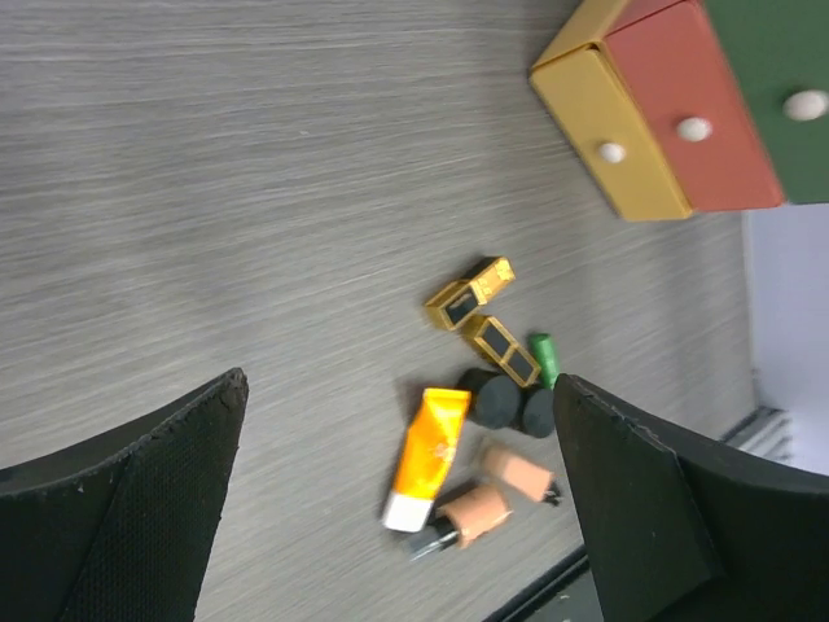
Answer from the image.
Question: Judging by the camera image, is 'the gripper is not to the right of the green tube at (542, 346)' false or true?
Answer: True.

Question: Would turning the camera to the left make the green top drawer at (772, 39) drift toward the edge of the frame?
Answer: Yes.

